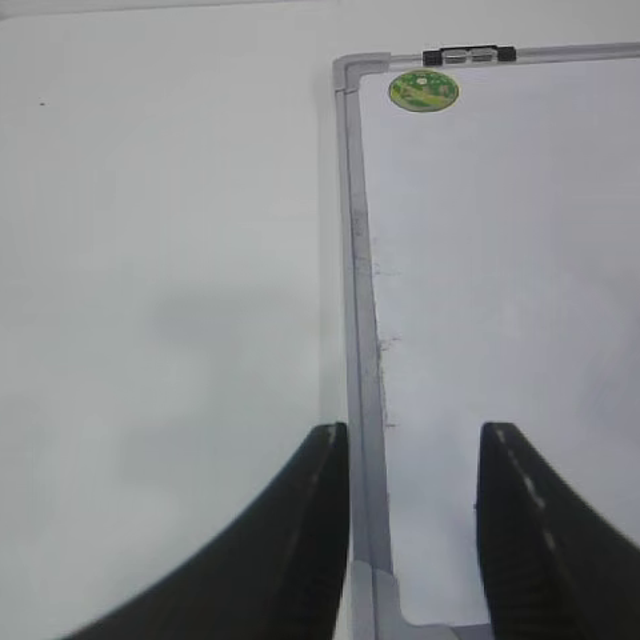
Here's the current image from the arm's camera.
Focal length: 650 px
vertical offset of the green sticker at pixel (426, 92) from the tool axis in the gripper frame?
up: 4.1 centimeters
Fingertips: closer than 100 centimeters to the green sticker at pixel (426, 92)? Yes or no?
yes
